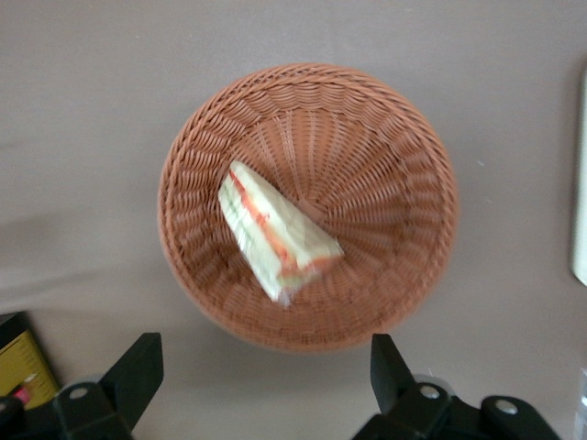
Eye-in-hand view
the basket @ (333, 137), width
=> 28.9 centimeters.
